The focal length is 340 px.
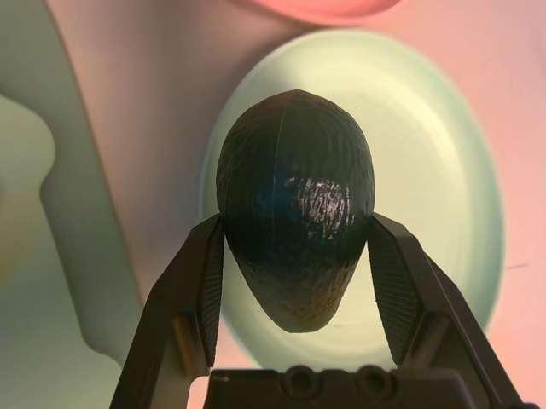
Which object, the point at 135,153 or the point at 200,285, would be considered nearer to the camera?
the point at 200,285

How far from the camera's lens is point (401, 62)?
0.20 meters

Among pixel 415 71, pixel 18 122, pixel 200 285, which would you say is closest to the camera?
pixel 200 285

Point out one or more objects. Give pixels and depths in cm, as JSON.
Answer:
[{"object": "dark green avocado", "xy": [297, 209], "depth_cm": 9.7}, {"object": "mint green plate", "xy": [426, 171], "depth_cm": 21.3}]

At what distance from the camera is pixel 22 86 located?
0.439ft

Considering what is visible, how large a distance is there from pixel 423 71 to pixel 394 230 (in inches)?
5.75

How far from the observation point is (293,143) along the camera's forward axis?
0.10 m

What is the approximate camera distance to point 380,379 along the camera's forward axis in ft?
0.20

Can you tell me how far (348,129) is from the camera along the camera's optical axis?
0.354 ft

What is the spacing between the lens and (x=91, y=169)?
0.14 meters

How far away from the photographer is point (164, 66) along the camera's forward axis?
0.16m

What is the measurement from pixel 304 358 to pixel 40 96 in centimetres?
16.9

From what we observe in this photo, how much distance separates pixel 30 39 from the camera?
13.6cm

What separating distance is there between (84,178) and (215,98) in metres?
0.07

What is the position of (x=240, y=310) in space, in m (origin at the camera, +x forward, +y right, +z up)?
(0.165, -0.014, -0.052)

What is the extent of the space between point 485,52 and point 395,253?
242mm

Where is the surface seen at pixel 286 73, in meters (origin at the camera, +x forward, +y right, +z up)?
(0.164, 0.009, 0.064)

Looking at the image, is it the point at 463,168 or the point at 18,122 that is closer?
the point at 18,122
